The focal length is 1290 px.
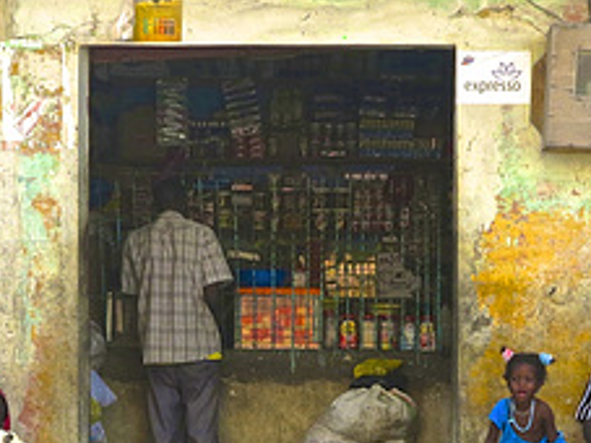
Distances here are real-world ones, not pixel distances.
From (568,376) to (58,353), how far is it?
2540 mm

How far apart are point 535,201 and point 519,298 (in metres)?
0.48

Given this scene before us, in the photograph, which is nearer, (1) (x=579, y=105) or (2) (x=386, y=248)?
(1) (x=579, y=105)

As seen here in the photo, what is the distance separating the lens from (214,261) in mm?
7447

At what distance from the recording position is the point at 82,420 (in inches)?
257

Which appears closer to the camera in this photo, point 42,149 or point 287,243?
point 42,149

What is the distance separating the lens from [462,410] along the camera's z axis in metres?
6.32

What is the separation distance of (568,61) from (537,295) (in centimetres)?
114

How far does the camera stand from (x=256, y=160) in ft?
26.1

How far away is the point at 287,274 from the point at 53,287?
182 centimetres

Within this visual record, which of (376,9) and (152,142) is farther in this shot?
(152,142)

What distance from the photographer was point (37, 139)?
6547 mm

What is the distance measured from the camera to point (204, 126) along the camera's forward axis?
26.5 feet

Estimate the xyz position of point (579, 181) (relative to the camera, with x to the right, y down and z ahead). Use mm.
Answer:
(1396, -199, 6315)

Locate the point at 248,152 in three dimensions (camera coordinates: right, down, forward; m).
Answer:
(-0.29, -0.42, 8.01)

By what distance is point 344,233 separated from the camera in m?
7.92

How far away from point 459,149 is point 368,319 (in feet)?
5.78

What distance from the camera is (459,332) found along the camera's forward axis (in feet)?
20.7

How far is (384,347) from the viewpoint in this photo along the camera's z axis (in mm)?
7710

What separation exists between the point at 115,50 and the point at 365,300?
2191mm

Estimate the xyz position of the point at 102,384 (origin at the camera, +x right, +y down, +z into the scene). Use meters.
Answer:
(-1.06, 0.90, 7.17)
